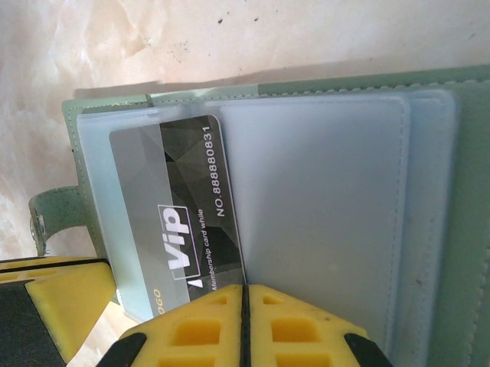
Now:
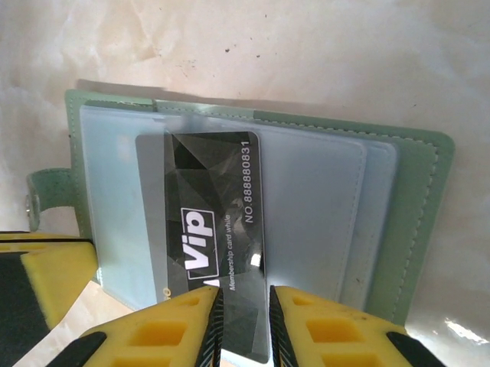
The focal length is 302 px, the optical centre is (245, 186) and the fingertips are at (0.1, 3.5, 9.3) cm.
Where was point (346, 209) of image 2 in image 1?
[389, 188]
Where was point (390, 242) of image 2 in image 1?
[458, 226]
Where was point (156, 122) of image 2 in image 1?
[151, 118]
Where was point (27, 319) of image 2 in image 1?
[39, 353]
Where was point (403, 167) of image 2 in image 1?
[466, 122]
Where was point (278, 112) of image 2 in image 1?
[287, 80]
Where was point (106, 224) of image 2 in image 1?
[117, 241]
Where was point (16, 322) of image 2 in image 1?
[27, 358]
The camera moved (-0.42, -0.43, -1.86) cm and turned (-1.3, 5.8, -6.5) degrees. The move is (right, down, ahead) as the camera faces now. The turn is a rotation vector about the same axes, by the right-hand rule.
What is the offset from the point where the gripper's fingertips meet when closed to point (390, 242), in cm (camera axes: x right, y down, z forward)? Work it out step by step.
Match in image 1: (458, 226)
Lens distortion: small
Without the rotation = (458, 226) rotated by (1.3, -5.8, 6.5) degrees = (410, 237)
Disparity in x = 410 - 390 = 20 px
Pixels from centre = 410 - 245 = 165 px
Depth = (focal length * move right - pixels from centre * move ahead) / disparity = (302 * (-0.42) - 165 * (-1.86)) / 20 = (-126.84 - (-306.9)) / 20 = 180.06 / 20 = 9.0 cm
Right of the camera = (x - centre x) * depth / focal length = (390 - 245) * 9.0 / 302 = 4.3 cm
Down from the camera = (y - centre y) * depth / focal length = (242 - 186) * 9.0 / 302 = 1.7 cm
From the fingertips = (right, down, depth) - fingertips = (4.3, 1.7, 9.0) - (0.1, 3.5, 9.3) = (4.2, -1.8, -0.3) cm
Between the fingers? maybe
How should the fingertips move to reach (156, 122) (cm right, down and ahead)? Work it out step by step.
Match in image 1: (151, 118)
Lens distortion: small
Without the rotation = (151, 118) rotated by (1.3, -5.8, 6.5) degrees = (125, 96)
Disparity in x = 125 - 156 = -31 px
Pixels from centre = 125 - 245 = -120 px
Depth = (focal length * move right - pixels from centre * move ahead) / disparity = (302 * (-0.42) - (-120) * (-1.86)) / (-31) = (-126.84 - 223.2) / (-31) = -350.04 / (-31) = 11.3 cm
Right of the camera = (x - centre x) * depth / focal length = (156 - 245) * 11.3 / 302 = -3.3 cm
Down from the camera = (y - centre y) * depth / focal length = (122 - 186) * 11.3 / 302 = -2.4 cm
From the fingertips = (right, down, depth) - fingertips = (-3.3, -2.4, 11.3) - (0.1, 3.5, 9.3) = (-3.4, -5.9, 2.0) cm
Between the fingers? no
